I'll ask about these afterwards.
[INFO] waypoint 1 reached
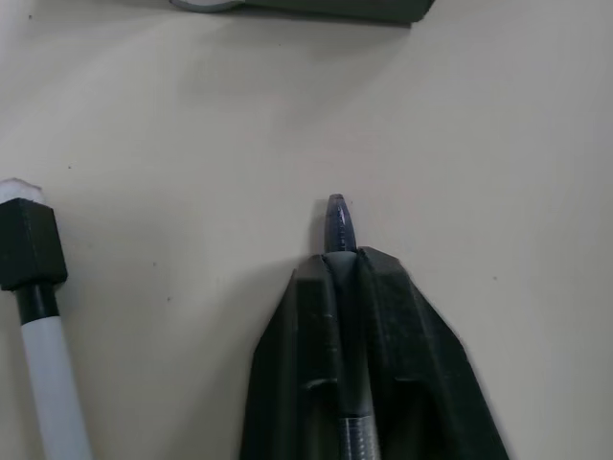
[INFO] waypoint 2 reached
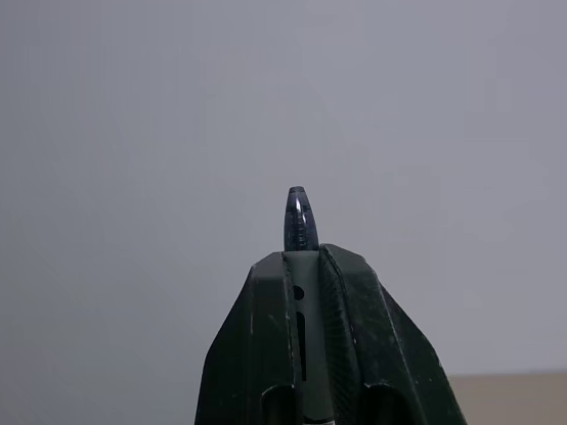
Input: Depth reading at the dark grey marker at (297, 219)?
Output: Approximately 10.7 centimetres.
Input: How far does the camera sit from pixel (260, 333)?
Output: Approximately 6.8 centimetres.
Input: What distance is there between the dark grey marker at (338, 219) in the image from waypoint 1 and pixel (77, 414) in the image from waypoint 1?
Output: Approximately 8.4 centimetres.
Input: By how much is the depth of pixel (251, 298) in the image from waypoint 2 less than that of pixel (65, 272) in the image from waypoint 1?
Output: 3.1 centimetres.
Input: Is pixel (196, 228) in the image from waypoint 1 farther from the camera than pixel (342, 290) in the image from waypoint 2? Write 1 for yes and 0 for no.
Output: 1
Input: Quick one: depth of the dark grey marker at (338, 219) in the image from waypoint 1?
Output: Approximately 10.2 centimetres.
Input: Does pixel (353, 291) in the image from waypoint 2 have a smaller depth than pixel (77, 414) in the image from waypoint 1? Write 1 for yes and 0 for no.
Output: 1
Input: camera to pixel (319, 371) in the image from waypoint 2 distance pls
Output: Approximately 8.3 centimetres.
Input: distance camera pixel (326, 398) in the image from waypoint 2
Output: Approximately 8.3 centimetres.
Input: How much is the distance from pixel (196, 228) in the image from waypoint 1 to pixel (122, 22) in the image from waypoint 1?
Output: Approximately 8.2 centimetres.
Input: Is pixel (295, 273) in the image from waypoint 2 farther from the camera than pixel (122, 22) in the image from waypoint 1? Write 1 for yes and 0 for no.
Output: 0
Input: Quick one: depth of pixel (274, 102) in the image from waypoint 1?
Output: Approximately 12.1 centimetres.
